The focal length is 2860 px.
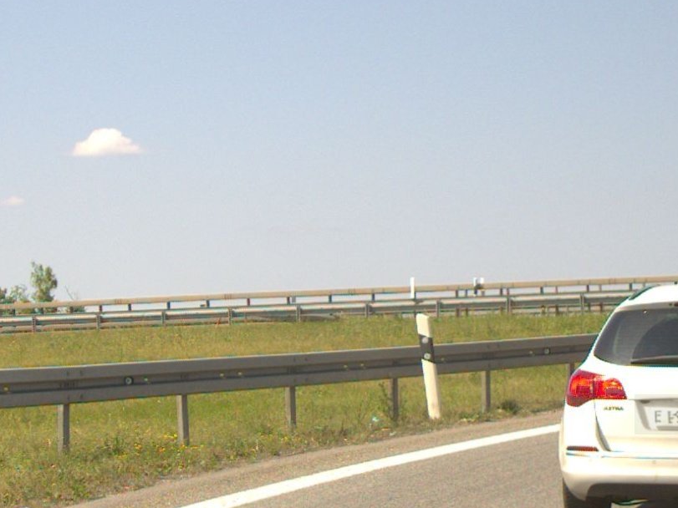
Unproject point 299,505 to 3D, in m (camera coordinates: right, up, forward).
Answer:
(-0.26, -1.67, 19.11)

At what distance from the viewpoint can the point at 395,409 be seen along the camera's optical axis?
103ft

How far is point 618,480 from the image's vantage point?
15.8m

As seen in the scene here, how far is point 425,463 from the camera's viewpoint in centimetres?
2307

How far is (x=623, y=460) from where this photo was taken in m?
15.9

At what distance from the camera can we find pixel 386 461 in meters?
23.4

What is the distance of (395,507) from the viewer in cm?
1905

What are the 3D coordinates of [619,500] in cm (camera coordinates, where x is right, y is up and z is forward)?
(154, -134, 1579)

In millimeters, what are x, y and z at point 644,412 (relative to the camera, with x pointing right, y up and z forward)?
(1675, -864, 15823)

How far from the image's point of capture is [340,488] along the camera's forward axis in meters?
20.7

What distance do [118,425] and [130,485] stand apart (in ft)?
26.6

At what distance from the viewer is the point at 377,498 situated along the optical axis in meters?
19.8

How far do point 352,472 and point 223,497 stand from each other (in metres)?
2.67

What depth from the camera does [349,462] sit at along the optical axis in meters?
23.0
